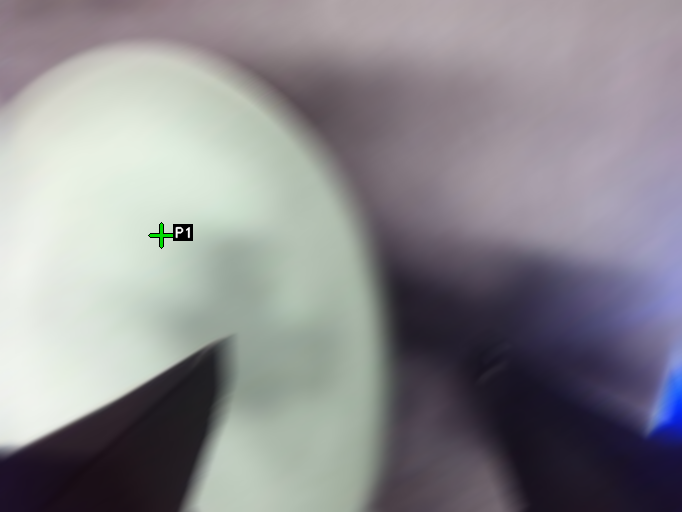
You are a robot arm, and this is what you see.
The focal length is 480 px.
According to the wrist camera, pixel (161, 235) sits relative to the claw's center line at 0.015 meters up.
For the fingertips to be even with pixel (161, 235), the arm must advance 0.060 meters.
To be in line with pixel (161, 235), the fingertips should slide 0.071 meters to the left.
